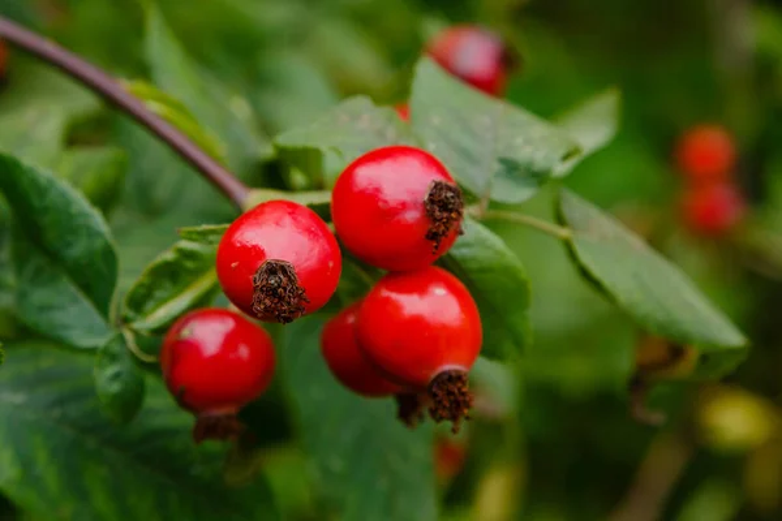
Q: The surface at (296,272) closer than 0.28m to the lens? Reply YES or NO.
A: YES
Q: The dried brown calyx at (443,211) closer than 0.07m to the lens? Reply YES or NO.
A: NO
Q: The shiny red fruit at (424,336) closer than 0.2m to the lens? Reply YES or NO.
A: YES
Q: The cluster of red berries at (306,274) closer than 0.07m to the lens? Reply YES or NO.
A: NO
Q: The surface at (486,132) closer than 0.35m to the lens? Reply YES or NO.
A: YES
Q: The surface at (137,176) closer than 0.1m to the lens? Reply YES or NO.
A: NO
